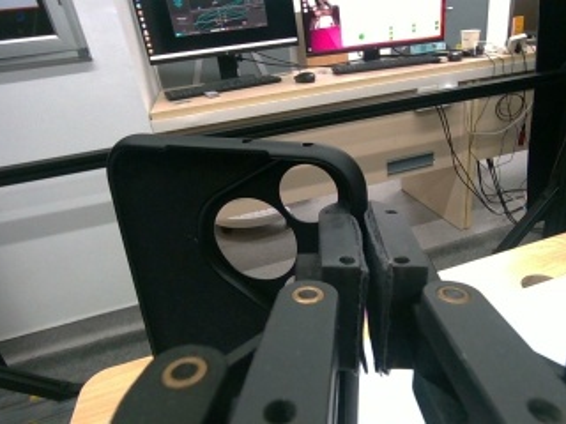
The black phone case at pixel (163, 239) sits 137mm from the camera.
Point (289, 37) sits 1600mm from the camera.
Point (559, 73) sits 1143mm from the camera.
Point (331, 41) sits 1625mm from the camera.
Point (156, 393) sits 54mm from the camera.
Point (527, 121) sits 1548mm from the camera.
